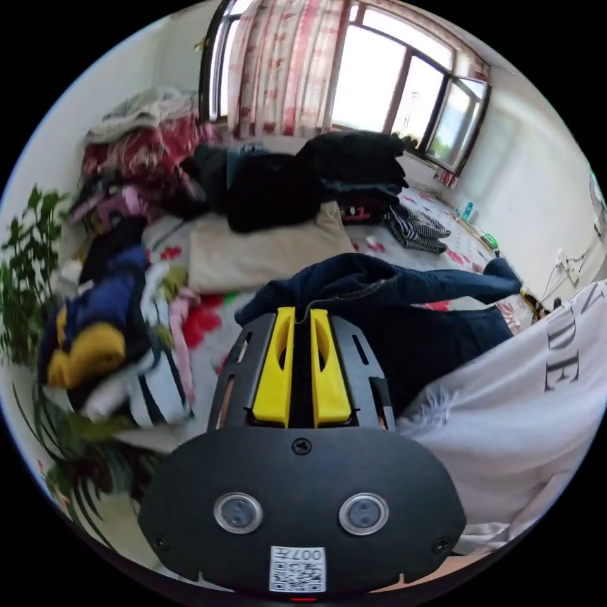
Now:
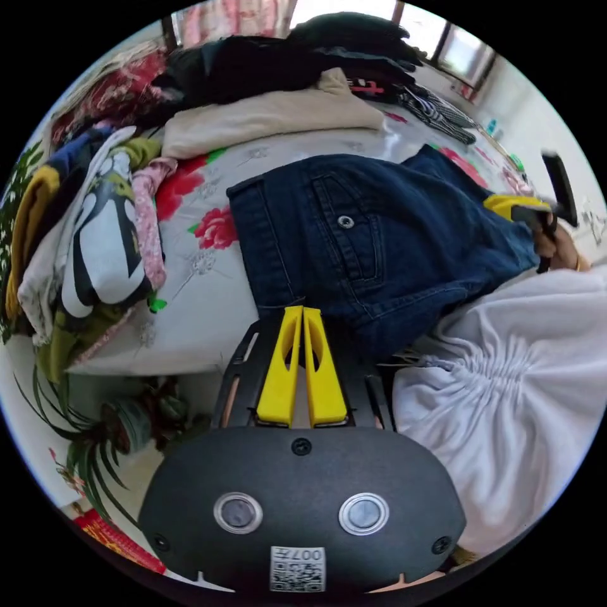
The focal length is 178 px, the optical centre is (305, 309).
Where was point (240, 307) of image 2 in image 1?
hidden
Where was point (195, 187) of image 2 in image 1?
[214, 328]
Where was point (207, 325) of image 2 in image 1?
hidden
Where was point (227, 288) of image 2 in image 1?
hidden
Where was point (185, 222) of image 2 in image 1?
[208, 360]
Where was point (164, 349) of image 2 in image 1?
hidden
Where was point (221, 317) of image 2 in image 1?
hidden
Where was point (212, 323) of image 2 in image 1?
hidden
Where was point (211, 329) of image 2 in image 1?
hidden
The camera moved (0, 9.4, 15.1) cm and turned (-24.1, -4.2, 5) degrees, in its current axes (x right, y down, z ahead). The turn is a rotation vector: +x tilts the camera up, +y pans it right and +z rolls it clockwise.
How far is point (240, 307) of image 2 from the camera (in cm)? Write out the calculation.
Match in image 1: hidden, so can't triangulate
Estimated depth: about 17.5 cm
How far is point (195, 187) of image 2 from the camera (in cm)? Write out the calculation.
Match in image 1: (214, 328)
Lens distortion: too large to triangulate
Estimated depth: about 20.6 cm
